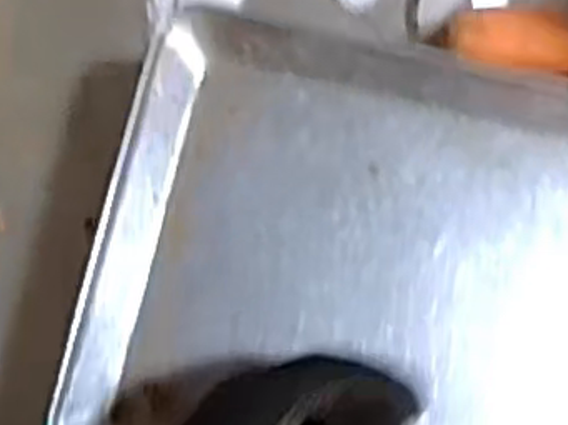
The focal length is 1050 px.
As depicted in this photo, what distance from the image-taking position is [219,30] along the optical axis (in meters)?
0.539

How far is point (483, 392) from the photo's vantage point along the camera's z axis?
504mm

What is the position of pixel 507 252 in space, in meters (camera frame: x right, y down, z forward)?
(0.111, 0.020, 0.512)

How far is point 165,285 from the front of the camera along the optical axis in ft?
1.733

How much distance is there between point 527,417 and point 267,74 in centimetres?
21.5

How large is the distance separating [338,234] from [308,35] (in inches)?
4.00

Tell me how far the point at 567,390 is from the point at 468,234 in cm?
9.1

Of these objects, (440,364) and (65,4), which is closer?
(440,364)

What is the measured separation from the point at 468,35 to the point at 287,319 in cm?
19.9

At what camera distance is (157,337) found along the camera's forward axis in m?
0.525

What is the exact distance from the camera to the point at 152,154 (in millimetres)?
531

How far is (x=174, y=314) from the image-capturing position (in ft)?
1.728

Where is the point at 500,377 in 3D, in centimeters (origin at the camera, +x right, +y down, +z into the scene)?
(10.6, 8.1, 50.5)

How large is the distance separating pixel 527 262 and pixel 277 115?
0.478 feet

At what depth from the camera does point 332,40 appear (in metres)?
0.534

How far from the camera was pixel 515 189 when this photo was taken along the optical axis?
1.694 ft

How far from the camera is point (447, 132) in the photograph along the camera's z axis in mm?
525

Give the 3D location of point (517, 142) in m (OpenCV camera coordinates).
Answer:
(0.117, -0.035, 0.519)

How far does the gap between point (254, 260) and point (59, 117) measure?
199mm

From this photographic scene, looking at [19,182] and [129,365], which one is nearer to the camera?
[129,365]
